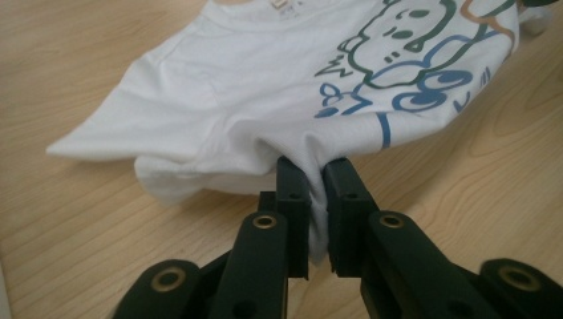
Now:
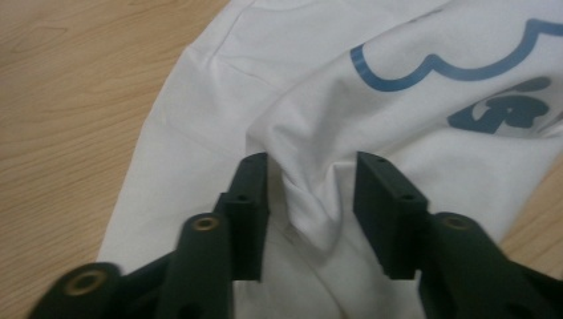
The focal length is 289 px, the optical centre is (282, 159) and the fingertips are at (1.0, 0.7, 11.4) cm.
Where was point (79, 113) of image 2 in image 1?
[67, 97]
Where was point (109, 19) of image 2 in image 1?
[88, 44]
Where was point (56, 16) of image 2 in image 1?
[50, 44]
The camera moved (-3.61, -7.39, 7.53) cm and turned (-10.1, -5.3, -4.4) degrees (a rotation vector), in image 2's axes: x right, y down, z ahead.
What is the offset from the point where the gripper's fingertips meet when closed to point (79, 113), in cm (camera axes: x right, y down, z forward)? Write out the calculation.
Same point in image 1: (67, 97)
Lens distortion: small
Without the rotation = (67, 97) rotated by (10.1, 5.3, 4.4) degrees = (102, 31)
Parallax in y = 31 − 113 = -82 px
Pixels from centre = 31 − 159 = -128 px
Depth = (focal length × move down − pixels from centre × move ahead) ÷ parallax = (289 × (-7.39) − (-128) × 7.53) ÷ (-82) = (-2135.71 − (-963.84)) ÷ (-82) = -1171.87 ÷ (-82) = 14.3 cm
Right of the camera = (x − centre x) × depth ÷ focal length = (79 − 282) × 14.3 ÷ 289 = -10.0 cm
Down from the camera = (y − centre y) × depth ÷ focal length = (113 − 159) × 14.3 ÷ 289 = -2.3 cm
Offset = (right, down, depth) − fingertips = (-10.0, -2.3, 14.3) − (1.0, 0.7, 11.4) = (-11.0, -3.0, 2.9) cm
Is that point where the fingertips would close? no
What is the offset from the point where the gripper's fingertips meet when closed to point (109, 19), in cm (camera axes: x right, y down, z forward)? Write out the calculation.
Same point in image 1: (88, 44)
Lens distortion: small
Without the rotation = (88, 44) rotated by (10.1, 5.3, 4.4) degrees = (120, -26)
Parallax in y = -26 − 19 = -45 px
Pixels from centre = -26 − 159 = -185 px
Depth = (focal length × move down − pixels from centre × move ahead) ÷ parallax = (289 × (-7.39) − (-185) × 7.53) ÷ (-45) = (-2135.71 − (-1393.05)) ÷ (-45) = -742.66 ÷ (-45) = 16.5 cm
Right of the camera = (x − centre x) × depth ÷ focal length = (109 − 282) × 16.5 ÷ 289 = -9.9 cm
Down from the camera = (y − centre y) × depth ÷ focal length = (19 − 159) × 16.5 ÷ 289 = -8.0 cm
Offset = (right, down, depth) − fingertips = (-9.9, -8.0, 16.5) − (1.0, 0.7, 11.4) = (-10.9, -8.7, 5.1) cm
Is that point where the fingertips would close? no
